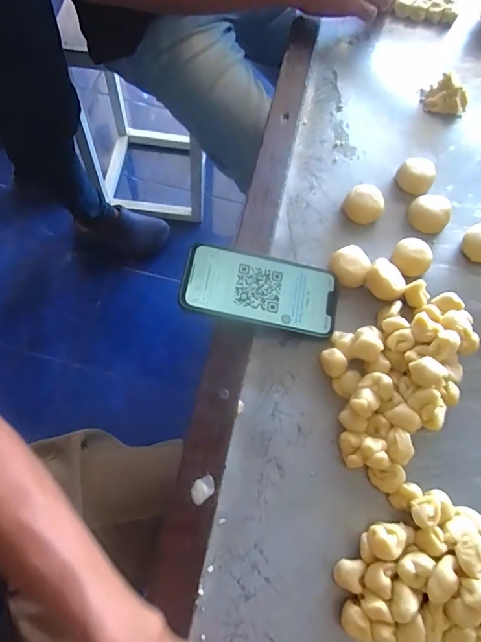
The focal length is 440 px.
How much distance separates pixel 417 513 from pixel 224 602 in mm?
162

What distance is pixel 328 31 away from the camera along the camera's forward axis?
0.57 metres

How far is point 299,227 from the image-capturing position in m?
0.47

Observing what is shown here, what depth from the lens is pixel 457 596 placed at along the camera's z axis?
0.33 metres

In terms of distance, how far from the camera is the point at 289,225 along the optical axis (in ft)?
1.52

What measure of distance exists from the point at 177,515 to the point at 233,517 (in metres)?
0.04

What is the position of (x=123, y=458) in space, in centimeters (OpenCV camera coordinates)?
(-13.2, 15.4, 49.7)

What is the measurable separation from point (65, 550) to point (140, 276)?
95.1 cm

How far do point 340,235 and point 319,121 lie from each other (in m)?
0.15

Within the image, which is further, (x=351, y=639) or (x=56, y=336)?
(x=56, y=336)

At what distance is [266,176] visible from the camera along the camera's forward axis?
1.570ft

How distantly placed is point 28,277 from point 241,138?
764 millimetres

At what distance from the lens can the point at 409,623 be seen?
1.066 feet

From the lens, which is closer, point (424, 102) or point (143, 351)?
point (424, 102)

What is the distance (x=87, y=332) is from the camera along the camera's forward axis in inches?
44.83

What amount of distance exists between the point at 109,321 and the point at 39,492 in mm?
878

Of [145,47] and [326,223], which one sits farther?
[145,47]

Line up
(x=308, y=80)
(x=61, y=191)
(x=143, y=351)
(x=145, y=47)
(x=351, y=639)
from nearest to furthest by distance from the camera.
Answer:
(x=351, y=639), (x=308, y=80), (x=145, y=47), (x=61, y=191), (x=143, y=351)

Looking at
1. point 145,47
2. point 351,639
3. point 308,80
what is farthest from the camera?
point 145,47

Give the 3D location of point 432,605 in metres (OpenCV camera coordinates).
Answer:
(0.139, 0.206, 0.331)

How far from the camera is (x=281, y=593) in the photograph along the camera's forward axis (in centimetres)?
34.1

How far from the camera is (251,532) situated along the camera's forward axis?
0.36m

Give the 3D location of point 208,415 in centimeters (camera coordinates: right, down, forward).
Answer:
(-2.8, 8.0, 37.9)
